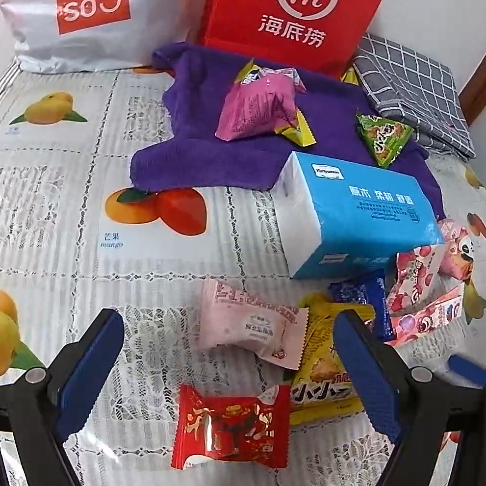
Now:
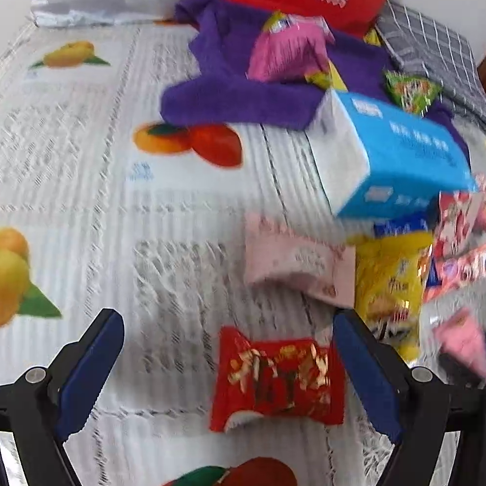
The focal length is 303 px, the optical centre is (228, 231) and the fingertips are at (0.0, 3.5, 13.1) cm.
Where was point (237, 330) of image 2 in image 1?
[193, 388]
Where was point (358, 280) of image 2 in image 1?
[306, 343]
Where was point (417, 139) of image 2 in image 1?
[378, 198]
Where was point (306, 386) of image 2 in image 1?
[250, 437]
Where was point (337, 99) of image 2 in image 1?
[297, 164]
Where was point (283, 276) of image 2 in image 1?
[234, 342]
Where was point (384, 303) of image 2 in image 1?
[326, 366]
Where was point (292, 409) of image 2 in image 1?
[238, 455]
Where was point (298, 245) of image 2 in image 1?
[251, 312]
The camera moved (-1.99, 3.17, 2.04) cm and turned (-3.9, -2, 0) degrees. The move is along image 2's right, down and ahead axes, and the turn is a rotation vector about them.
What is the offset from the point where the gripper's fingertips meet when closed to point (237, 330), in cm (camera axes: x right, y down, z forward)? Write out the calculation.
Match in image 1: (193, 388)
Lens distortion: too large to triangulate
Depth by eye ≈ 14.9 cm
Right of the camera ≈ 0.5 cm
Down from the camera ≈ 5.1 cm
Offset = (right, down, depth) − fingertips = (0.5, 5.1, 14.9) − (0.0, 3.5, 13.1) = (0.5, 1.6, 1.8) cm
Between the fingers? no
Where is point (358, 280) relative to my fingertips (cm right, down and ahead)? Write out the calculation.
Match in image 1: (306, 343)
Lens distortion: too large to triangulate
Depth by eye ≈ 17.1 cm
Right of the camera ≈ 7.9 cm
Down from the camera ≈ 3.0 cm
Offset = (right, down, depth) − fingertips = (7.9, 3.0, 17.1) − (0.0, 3.5, 13.1) = (7.9, -0.5, 4.0) cm
Between the fingers? no
